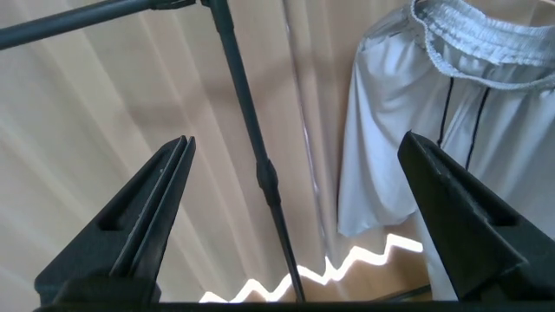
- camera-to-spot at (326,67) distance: 57.1 centimeters.
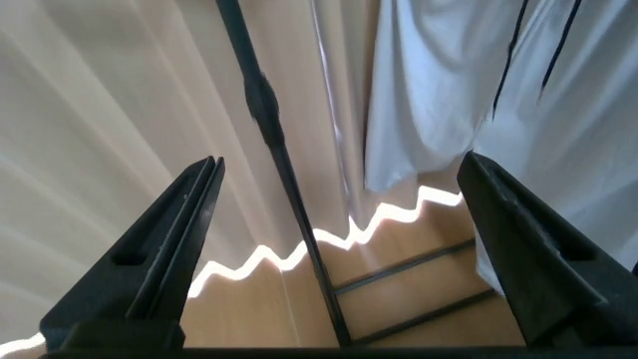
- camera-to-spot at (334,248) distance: 108.6 centimeters.
